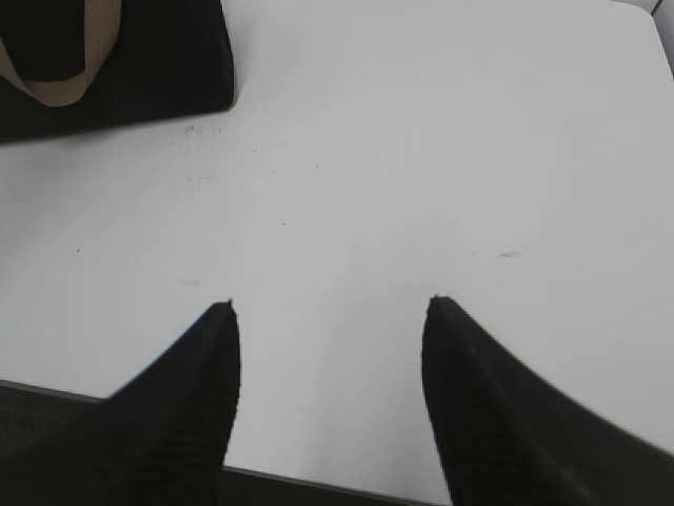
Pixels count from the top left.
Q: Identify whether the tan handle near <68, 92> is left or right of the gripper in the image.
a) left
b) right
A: a
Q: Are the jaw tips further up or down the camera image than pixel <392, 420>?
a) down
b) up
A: b
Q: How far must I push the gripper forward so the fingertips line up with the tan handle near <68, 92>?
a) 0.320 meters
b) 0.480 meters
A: a
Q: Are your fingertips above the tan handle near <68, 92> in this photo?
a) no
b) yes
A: a
